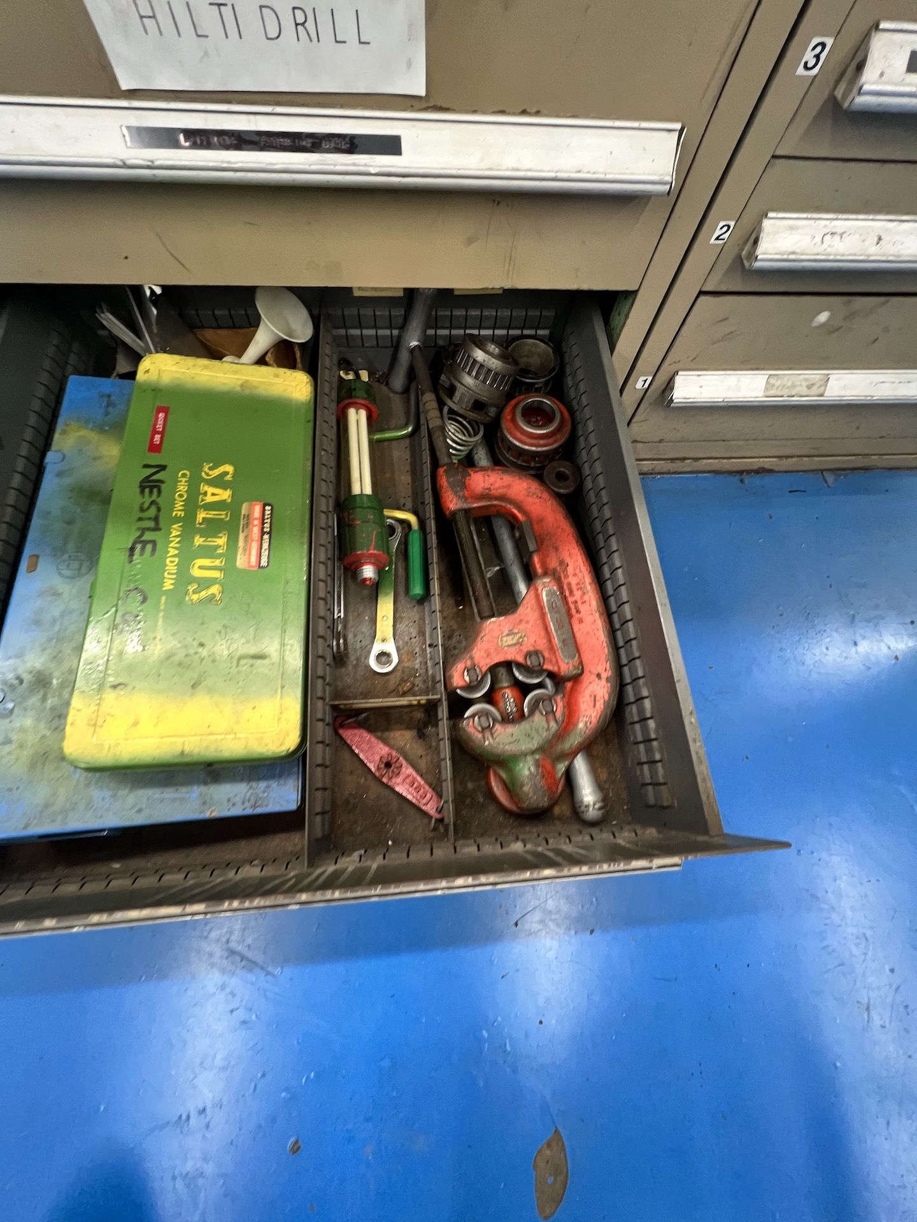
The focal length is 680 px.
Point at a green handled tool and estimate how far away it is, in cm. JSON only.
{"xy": [413, 554], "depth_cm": 72.3}
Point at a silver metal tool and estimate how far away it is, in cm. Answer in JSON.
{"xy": [386, 610], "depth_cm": 70.8}
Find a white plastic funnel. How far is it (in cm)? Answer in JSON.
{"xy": [275, 324], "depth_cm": 71.5}
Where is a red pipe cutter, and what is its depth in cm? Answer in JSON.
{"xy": [535, 641], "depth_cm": 65.9}
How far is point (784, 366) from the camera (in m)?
0.713
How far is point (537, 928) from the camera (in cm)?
67.2
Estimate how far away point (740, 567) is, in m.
0.844
